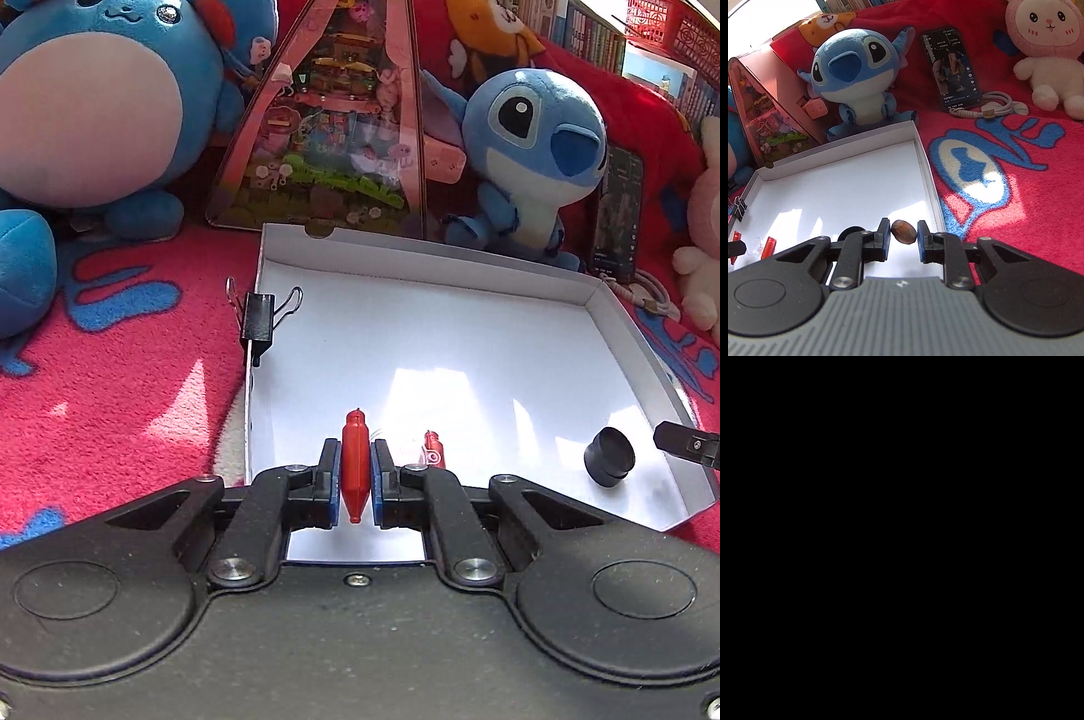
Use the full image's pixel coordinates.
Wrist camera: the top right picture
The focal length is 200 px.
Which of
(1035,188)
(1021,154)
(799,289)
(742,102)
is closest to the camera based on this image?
(799,289)

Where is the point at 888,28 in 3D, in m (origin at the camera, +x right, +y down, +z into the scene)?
(-0.031, -0.276, 0.303)

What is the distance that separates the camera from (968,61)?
319mm

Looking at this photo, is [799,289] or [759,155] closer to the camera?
[799,289]

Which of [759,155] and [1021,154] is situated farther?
[759,155]

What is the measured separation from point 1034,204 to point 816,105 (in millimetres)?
360

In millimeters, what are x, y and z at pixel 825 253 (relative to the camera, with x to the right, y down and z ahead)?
(-34, 32, 79)

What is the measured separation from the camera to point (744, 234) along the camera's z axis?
0.769 feet

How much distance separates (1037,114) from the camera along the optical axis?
10.97 inches

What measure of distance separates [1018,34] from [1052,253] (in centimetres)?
35.3

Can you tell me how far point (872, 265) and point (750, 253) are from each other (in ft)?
0.615

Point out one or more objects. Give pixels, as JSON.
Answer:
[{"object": "brown nut", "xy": [904, 231]}]

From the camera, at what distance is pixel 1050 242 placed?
0.146 meters

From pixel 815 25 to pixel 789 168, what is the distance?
28.4 cm

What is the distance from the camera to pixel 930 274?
0.162 metres

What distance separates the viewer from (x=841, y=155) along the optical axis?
0.304m

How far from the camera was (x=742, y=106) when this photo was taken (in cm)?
27.1

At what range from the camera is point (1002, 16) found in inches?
10.91
